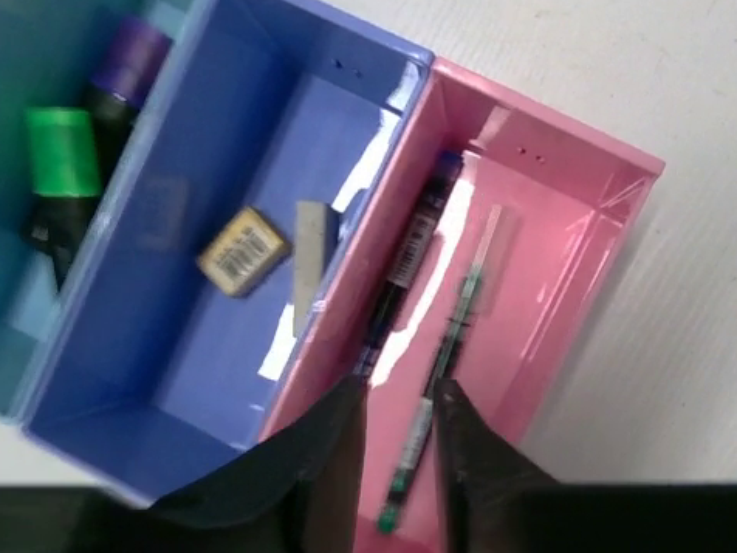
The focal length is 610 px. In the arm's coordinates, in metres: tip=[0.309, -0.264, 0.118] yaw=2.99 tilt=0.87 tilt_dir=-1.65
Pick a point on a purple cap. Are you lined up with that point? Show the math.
Purple cap: pixel (127, 73)
Where the gripper would land if it went straight down: (430, 359)
Error right in the picture ≈ -0.123 m
Error up in the picture ≈ 0.116 m
Picture right, in the arm's axes = (cos(yaw), sin(yaw)) = (cos(2.99), sin(2.99)) = (-0.989, 0.151)
Picture up, in the arm's axes = (-sin(yaw), cos(yaw)) = (-0.151, -0.989)
Move = error right × picture right + error up × picture up = -0.123 × (-0.989, 0.151) + 0.116 × (-0.151, -0.989) = (0.104, -0.133) m
Goal = tip + move = (0.309, -0.264) + (0.104, -0.133) = (0.413, -0.397) m
Distance to move = √(0.104² + (-0.133)²) = 0.169 m
Lined up (within 0.02 m)? 0.169 ≥ 0.02, so no
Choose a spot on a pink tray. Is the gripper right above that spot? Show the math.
Pink tray: pixel (572, 186)
Where the gripper would land if it went straight down: (430, 359)
Error right in the picture ≈ 0.055 m
Error up in the picture ≈ 0.067 m
Picture right, in the arm's axes = (cos(yaw), sin(yaw)) = (cos(2.99), sin(2.99)) = (-0.989, 0.151)
Picture up, in the arm's axes = (-sin(yaw), cos(yaw)) = (-0.151, -0.989)
Move = error right × picture right + error up × picture up = 0.055 × (-0.989, 0.151) + 0.067 × (-0.151, -0.989) = (-0.065, -0.058) m
Goal = tip + move = (0.309, -0.264) + (-0.065, -0.058) = (0.244, -0.322) m
Distance to move = √((-0.065)² + (-0.058)²) = 0.087 m
Lined up (within 0.02 m)? 0.087 ≥ 0.02, so no
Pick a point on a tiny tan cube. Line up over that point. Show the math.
Tiny tan cube: pixel (248, 248)
Where the gripper would land if it went straight down: (430, 359)
Error right in the picture ≈ -0.073 m
Error up in the picture ≈ 0.045 m
Picture right, in the arm's axes = (cos(yaw), sin(yaw)) = (cos(2.99), sin(2.99)) = (-0.989, 0.151)
Picture up, in the arm's axes = (-sin(yaw), cos(yaw)) = (-0.151, -0.989)
Move = error right × picture right + error up × picture up = -0.073 × (-0.989, 0.151) + 0.045 × (-0.151, -0.989) = (0.065, -0.056) m
Goal = tip + move = (0.309, -0.264) + (0.065, -0.056) = (0.374, -0.320) m
Distance to move = √(0.065² + (-0.056)²) = 0.086 m
Already lined up (within 0.02 m)? 0.086 ≥ 0.02, so no
